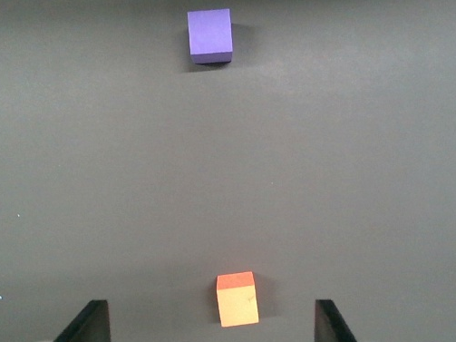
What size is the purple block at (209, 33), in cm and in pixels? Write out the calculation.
Actual size ≈ 7.2 cm
Edge pixels: (208, 10), (212, 61)
Size in the image = sqrt((212 - 208)^2 + (61 - 10)^2) = 51 px
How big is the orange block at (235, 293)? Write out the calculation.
Actual size ≈ 8.0 cm
Edge pixels: (233, 274), (240, 324)
Size in the image = sqrt((240 - 233)^2 + (324 - 274)^2) = 50 px
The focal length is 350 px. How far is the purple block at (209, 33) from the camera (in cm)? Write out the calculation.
Distance from the camera = focal length * actual size / size in the image = 350 * 7.2 / 51 = 49.4 cm
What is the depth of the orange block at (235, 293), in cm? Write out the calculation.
Distance from the camera = focal length * actual size / size in the image = 350 * 8.0 / 50 = 56.0 cm
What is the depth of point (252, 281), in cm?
56.9
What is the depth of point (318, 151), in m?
0.584
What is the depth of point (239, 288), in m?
0.555
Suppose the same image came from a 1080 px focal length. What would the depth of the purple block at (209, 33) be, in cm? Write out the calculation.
Distance from the camera = focal length * actual size / size in the image = 1080 * 7.2 / 51 = 152.5 cm
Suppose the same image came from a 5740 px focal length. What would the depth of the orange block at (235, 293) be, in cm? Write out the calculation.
Distance from the camera = focal length * actual size / size in the image = 5740 * 8.0 / 50 = 918.4 cm
